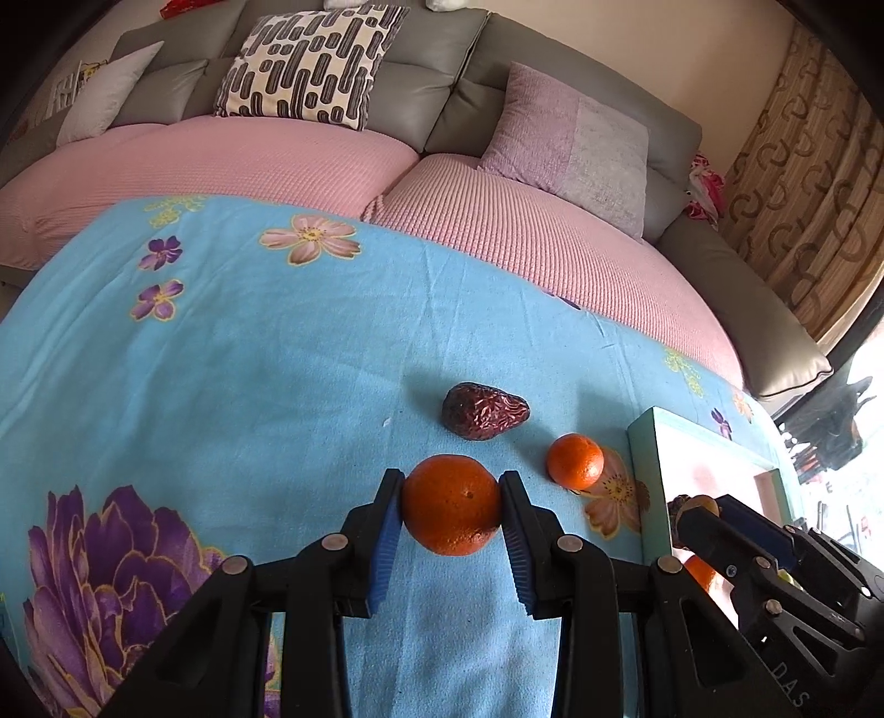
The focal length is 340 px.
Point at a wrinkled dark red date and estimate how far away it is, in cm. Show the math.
Location: (477, 412)
Endpoints: (479, 440), (491, 386)
Span in the image = √((491 − 479)² + (440 − 386)²) = 55 px
Real span ≈ 3.0 cm
Depth = focal length × real span / span in the image = 340 × 3.0 / 55 = 18.5 cm
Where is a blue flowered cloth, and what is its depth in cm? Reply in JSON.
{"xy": [216, 375], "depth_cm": 15.9}
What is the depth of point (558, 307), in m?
0.318
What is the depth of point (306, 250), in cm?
24.2
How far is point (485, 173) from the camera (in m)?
0.558
